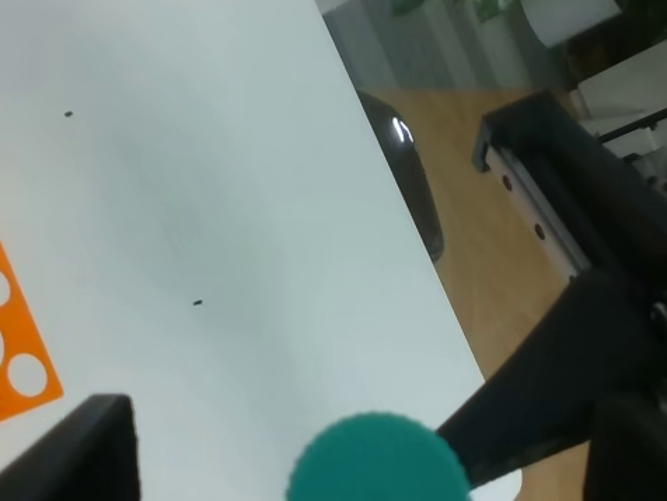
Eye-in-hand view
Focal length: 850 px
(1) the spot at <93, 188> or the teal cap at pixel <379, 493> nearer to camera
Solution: teal cap at pixel <379, 493>
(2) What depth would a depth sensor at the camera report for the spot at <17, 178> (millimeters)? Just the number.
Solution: 431
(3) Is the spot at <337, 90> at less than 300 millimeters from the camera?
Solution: no
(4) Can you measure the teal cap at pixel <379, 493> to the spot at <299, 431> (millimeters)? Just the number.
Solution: 437
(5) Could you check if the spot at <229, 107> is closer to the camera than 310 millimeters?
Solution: no
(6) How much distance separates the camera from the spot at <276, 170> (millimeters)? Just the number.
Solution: 610
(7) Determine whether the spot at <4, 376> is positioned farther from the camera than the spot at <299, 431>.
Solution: no
